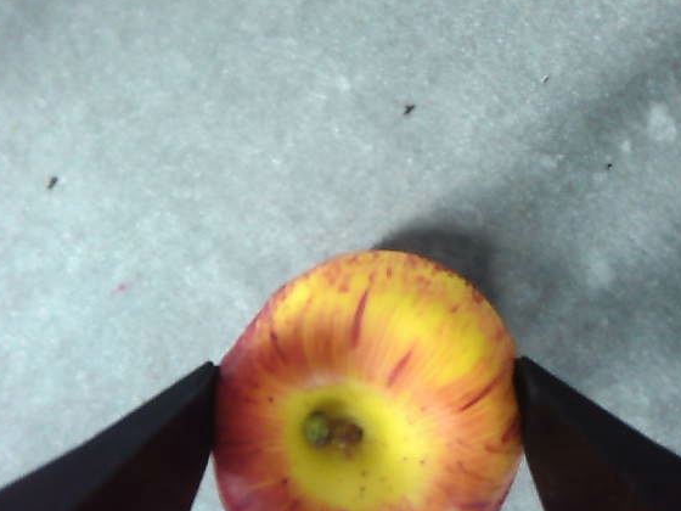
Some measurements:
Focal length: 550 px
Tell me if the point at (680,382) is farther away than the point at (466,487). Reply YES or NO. YES
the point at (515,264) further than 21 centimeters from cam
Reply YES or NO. NO
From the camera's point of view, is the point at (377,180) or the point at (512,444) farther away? The point at (377,180)
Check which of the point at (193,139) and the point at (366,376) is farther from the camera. The point at (193,139)
